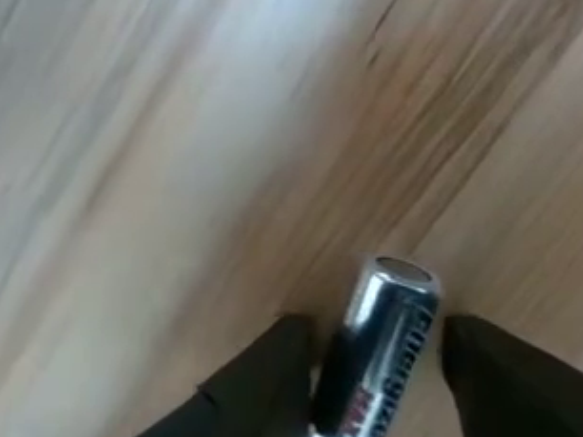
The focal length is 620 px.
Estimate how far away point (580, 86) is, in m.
0.089
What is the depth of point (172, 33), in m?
0.091
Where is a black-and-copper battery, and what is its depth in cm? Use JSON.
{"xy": [397, 296], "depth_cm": 8.9}
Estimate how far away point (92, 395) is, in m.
0.111
